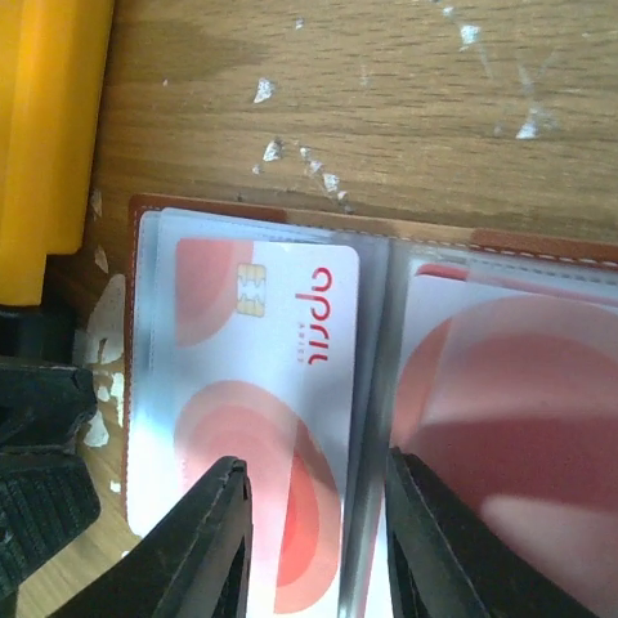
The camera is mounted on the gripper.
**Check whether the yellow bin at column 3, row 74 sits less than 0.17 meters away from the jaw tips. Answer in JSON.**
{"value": true}

